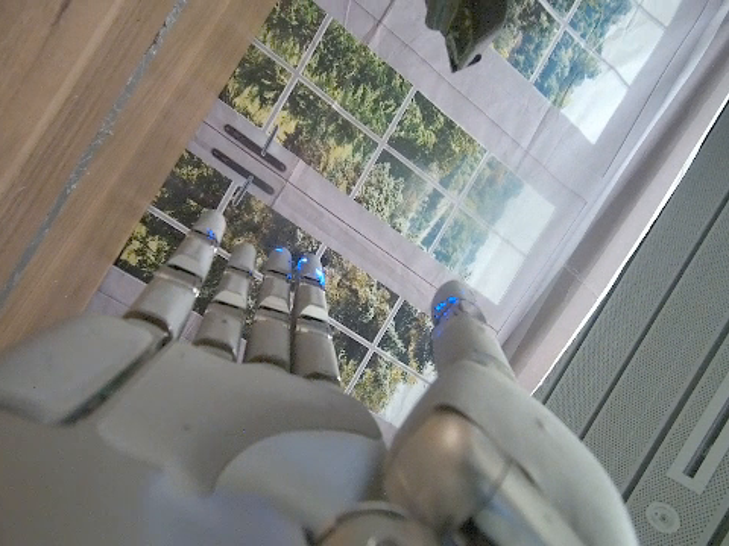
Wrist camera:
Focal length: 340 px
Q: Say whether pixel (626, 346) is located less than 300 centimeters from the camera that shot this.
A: yes
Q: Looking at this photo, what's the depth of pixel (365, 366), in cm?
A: approximately 71.0 centimeters
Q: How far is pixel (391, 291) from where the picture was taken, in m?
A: approximately 0.707 meters
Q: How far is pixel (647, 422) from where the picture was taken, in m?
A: approximately 1.181 meters
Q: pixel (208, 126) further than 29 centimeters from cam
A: yes
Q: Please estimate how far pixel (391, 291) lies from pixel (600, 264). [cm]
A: approximately 46.9 centimeters
